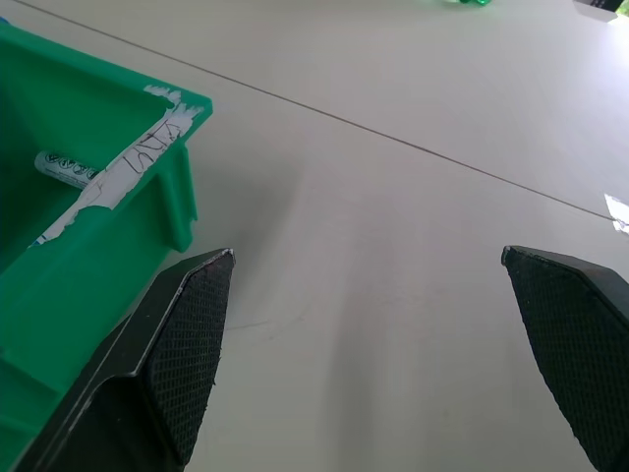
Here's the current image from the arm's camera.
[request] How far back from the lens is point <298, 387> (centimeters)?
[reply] 16.0 centimeters
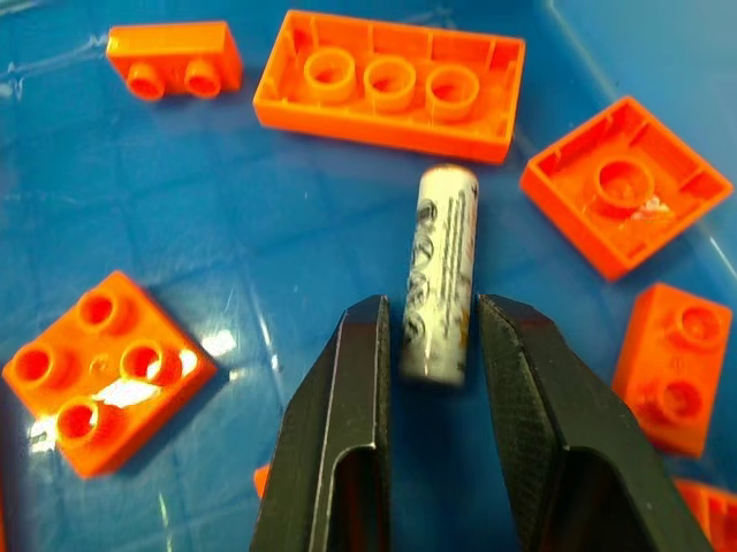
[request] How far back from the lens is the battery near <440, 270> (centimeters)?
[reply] 10.0 centimeters
